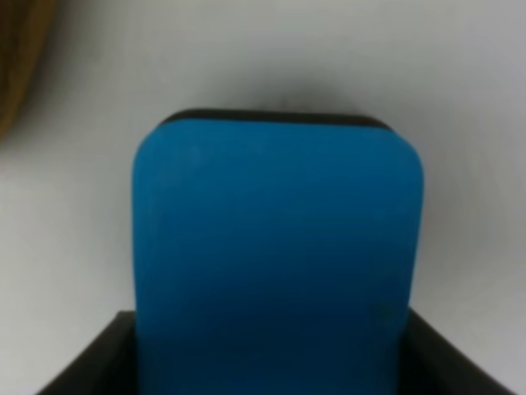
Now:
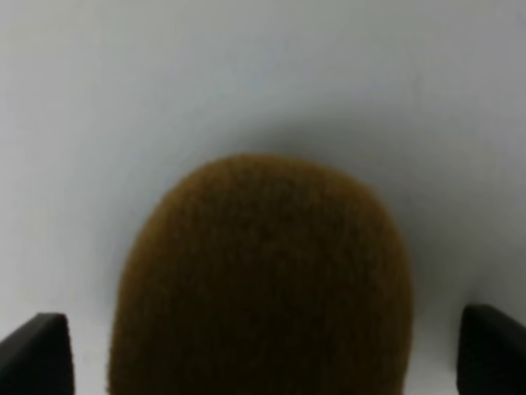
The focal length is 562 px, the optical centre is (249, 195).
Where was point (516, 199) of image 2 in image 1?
[217, 1]
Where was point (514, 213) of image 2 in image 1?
[212, 14]
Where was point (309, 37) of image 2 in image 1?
out of view
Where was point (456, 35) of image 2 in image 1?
out of view
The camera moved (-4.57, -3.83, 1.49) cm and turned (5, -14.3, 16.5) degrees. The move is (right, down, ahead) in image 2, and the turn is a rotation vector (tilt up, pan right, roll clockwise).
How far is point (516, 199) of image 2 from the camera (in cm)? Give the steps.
In image 1: (217, 1)
Lens distortion: small
With the camera's turn undone = (217, 1) rotated by (-5, 14.3, -16.5) degrees = (309, 50)
Disparity in x = 309 - 516 = -207 px
Pixels from centre = 309 - 249 = 60 px
Depth = (focal length * move right - pixels from centre * move ahead) / disparity = (562 * (-4.57) - 60 * 1.49) / (-207) = (-2568.34 - 89.4) / (-207) = -2657.74 / (-207) = 12.8 cm
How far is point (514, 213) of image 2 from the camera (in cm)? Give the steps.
In image 1: (212, 14)
Lens distortion: small
With the camera's turn undone = (212, 14) rotated by (-5, 14.3, -16.5) degrees = (308, 63)
Disparity in x = 308 - 514 = -206 px
Pixels from centre = 308 - 249 = 59 px
Depth = (focal length * move right - pixels from centre * move ahead) / disparity = (562 * (-4.57) - 59 * 1.49) / (-206) = (-2568.34 - 87.91) / (-206) = -2656.25 / (-206) = 12.9 cm
